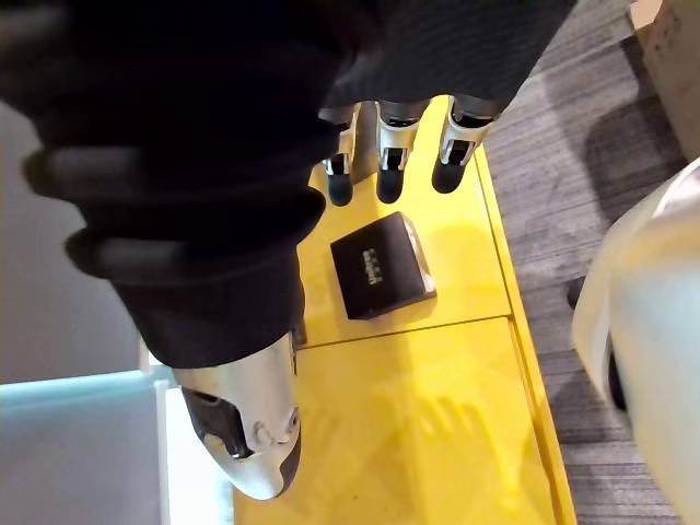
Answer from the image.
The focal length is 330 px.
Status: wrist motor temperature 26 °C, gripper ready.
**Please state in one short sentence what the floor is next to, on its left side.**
The floor is next to the yellow surface.

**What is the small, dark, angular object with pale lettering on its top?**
A small black box

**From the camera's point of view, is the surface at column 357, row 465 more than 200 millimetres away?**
Yes.

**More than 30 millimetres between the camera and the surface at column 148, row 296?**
Yes.

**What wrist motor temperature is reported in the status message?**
26 °C

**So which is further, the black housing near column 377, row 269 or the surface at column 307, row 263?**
The surface at column 307, row 263.

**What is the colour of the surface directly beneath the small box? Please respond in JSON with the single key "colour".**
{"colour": "yellow"}

